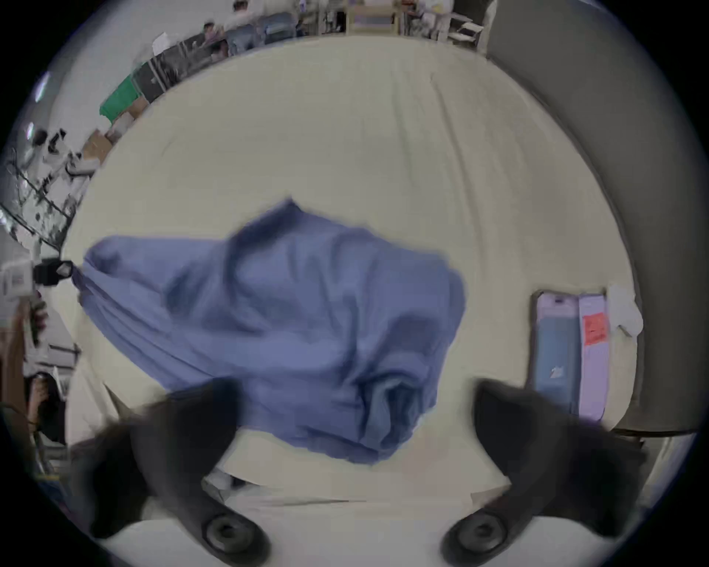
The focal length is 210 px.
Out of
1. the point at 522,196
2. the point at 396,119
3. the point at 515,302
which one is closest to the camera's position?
the point at 515,302

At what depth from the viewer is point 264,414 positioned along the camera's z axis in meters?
0.144

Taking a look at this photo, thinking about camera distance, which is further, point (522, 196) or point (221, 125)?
point (221, 125)

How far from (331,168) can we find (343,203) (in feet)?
0.167

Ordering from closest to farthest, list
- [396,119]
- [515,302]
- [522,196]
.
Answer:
[515,302] < [522,196] < [396,119]

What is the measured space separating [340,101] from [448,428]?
0.437m

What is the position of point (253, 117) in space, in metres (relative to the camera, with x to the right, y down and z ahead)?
(-0.169, -0.279, 0.253)

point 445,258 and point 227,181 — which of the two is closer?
point 445,258

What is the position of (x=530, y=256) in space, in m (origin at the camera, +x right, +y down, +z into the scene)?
(0.188, -0.029, 0.172)

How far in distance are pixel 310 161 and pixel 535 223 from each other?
27.5 centimetres

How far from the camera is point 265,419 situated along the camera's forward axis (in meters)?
0.143

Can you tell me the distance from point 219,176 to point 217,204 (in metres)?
0.053

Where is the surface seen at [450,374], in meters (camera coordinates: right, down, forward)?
(0.079, 0.075, 0.152)

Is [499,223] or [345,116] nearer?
[499,223]

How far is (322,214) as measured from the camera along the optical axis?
0.190 metres

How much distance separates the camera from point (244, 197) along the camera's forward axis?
20.1 cm

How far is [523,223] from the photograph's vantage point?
182mm

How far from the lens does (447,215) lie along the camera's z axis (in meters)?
0.186

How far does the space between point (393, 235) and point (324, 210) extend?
0.224ft

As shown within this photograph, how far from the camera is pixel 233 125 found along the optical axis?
0.833 feet

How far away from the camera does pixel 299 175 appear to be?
0.203 metres

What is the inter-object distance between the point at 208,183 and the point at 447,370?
34.4 cm

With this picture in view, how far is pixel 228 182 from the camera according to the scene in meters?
0.210
